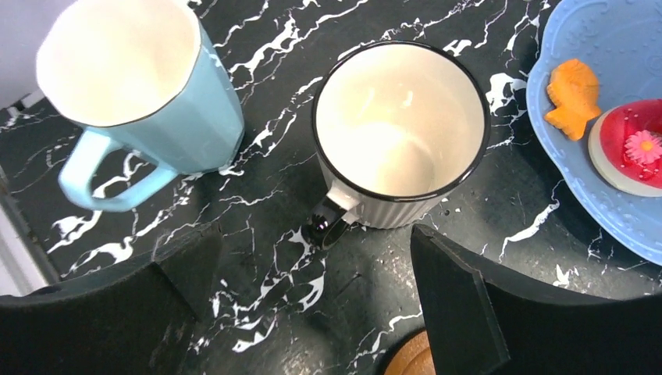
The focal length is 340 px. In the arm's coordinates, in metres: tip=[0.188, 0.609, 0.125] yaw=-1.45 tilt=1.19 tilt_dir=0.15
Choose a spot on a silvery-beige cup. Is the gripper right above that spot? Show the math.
Silvery-beige cup: at (400, 109)
Going straight down, the gripper lands at: (327, 254)
Offset right in the image: about 0.049 m
Offset up in the image: about 0.082 m
Image right, in the arm's axes = (cos(yaw), sin(yaw)) = (cos(-1.45), sin(-1.45)) = (0.121, -0.993)
Image up, in the arm's axes = (-sin(yaw), cos(yaw)) = (0.993, 0.121)
Move = offset right * image right + offset up * image up = 0.049 * (0.121, -0.993) + 0.082 * (0.993, 0.121) = (0.087, -0.039) m
Goal = tip + move = (0.188, 0.609) + (0.087, -0.039) = (0.275, 0.570) m
Length of the move = sqrt(0.087^2 + (-0.039)^2) = 0.095 m
Lined up (within 0.02 m)? 0.095 >= 0.02, so no
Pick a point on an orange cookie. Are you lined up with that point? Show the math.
Orange cookie: at (573, 87)
Going straight down, the gripper lands at: (327, 254)
Offset right in the image: about 0.182 m
Offset up in the image: about 0.117 m
Image right, in the arm's axes = (cos(yaw), sin(yaw)) = (cos(-1.45), sin(-1.45)) = (0.121, -0.993)
Image up, in the arm's axes = (-sin(yaw), cos(yaw)) = (0.993, 0.121)
Move = offset right * image right + offset up * image up = 0.182 * (0.121, -0.993) + 0.117 * (0.993, 0.121) = (0.138, -0.167) m
Goal = tip + move = (0.188, 0.609) + (0.138, -0.167) = (0.326, 0.442) m
Length of the move = sqrt(0.138^2 + (-0.167)^2) = 0.217 m
Lined up (within 0.02 m)? 0.217 >= 0.02, so no
